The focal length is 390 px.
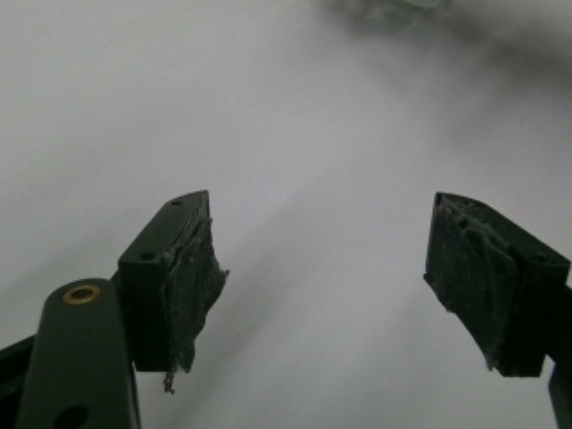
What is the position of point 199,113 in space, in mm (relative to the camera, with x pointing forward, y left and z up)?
(173, 39, 45)

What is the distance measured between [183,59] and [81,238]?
0.10 meters

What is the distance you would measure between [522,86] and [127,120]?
21.8 centimetres

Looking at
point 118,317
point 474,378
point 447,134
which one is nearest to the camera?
point 118,317

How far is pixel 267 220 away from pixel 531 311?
10.0 centimetres

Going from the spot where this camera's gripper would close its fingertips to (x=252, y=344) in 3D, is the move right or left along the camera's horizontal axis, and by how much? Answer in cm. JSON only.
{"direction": "left", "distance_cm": 2.0}

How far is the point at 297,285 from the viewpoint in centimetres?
14.5

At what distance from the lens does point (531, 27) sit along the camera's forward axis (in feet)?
0.84

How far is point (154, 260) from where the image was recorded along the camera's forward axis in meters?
0.07

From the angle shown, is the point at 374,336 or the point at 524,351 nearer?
the point at 524,351

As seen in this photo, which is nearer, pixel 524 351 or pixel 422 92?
pixel 524 351

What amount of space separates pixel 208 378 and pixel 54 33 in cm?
17.0

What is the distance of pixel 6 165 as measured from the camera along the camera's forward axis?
14.5 centimetres

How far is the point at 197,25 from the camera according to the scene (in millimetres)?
200

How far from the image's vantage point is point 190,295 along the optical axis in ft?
0.26

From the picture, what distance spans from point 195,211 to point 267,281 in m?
0.06

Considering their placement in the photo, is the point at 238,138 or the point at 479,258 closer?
the point at 479,258

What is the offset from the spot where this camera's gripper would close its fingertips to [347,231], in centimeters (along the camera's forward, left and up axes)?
(4.8, -1.6, -0.5)

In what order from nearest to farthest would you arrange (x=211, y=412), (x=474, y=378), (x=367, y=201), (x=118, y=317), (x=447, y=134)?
(x=118, y=317)
(x=211, y=412)
(x=474, y=378)
(x=367, y=201)
(x=447, y=134)

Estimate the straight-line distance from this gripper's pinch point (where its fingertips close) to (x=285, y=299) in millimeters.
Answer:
43

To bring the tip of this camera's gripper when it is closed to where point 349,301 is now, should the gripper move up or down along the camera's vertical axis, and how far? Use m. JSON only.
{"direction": "down", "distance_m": 0.031}

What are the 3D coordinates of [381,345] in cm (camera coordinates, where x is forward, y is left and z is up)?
(14.0, -3.5, -4.8)

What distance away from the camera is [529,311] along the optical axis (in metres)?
0.07

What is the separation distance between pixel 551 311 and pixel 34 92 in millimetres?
194

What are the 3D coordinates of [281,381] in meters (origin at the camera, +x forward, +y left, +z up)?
(0.128, 0.002, -0.055)

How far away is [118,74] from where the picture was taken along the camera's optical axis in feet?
0.57

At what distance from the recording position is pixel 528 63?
23.9cm
